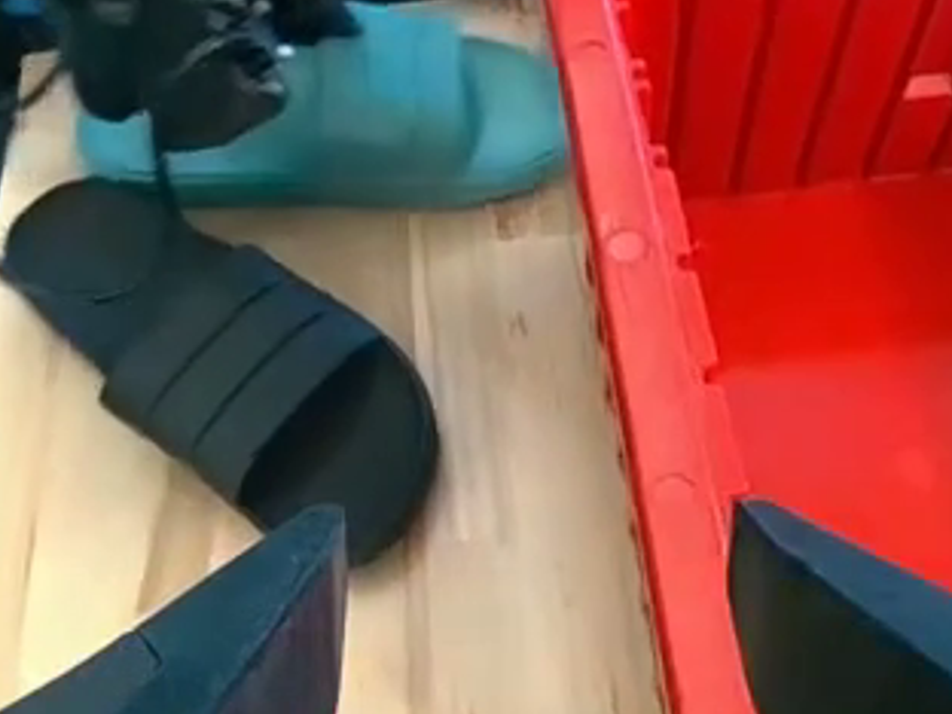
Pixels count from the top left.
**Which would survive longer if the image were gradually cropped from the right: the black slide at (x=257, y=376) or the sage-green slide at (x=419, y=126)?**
The black slide

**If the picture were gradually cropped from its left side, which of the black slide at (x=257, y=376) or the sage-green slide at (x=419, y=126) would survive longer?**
The sage-green slide

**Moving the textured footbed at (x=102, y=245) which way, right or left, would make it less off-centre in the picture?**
Right

